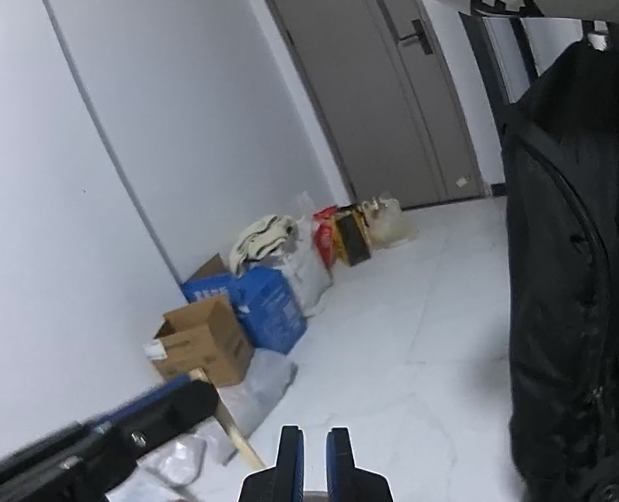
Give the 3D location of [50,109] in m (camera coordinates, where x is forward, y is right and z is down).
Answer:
(1.031, -0.808, -0.500)

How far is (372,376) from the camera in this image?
3.671ft

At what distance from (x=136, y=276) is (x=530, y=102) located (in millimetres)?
1226

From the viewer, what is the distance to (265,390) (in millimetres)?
1130

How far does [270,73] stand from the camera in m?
2.162

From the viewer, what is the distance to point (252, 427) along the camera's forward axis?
106.4 centimetres

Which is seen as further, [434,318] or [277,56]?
[277,56]

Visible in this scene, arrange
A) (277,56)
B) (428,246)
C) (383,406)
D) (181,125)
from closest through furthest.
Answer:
(383,406) → (181,125) → (428,246) → (277,56)

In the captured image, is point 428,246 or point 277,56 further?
point 277,56

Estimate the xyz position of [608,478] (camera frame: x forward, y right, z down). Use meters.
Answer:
(0.229, 0.262, 0.178)

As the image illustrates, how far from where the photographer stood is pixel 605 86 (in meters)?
0.197

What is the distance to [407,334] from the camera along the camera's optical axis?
1.244 metres

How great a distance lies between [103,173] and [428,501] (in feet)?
4.293

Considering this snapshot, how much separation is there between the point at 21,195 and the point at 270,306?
893mm

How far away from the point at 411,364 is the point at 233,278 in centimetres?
62.4

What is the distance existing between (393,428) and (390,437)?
2.7 centimetres

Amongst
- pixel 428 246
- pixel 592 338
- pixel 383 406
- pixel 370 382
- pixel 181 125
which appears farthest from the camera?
pixel 428 246

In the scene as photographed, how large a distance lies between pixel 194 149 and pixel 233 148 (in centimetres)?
25.6

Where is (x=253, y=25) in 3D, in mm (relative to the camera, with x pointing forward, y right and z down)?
(2108, -326, -1370)

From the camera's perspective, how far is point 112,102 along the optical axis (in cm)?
125.0

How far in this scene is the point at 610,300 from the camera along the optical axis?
18.8 centimetres

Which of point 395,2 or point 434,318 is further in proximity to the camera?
point 395,2

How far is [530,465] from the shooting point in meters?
0.310
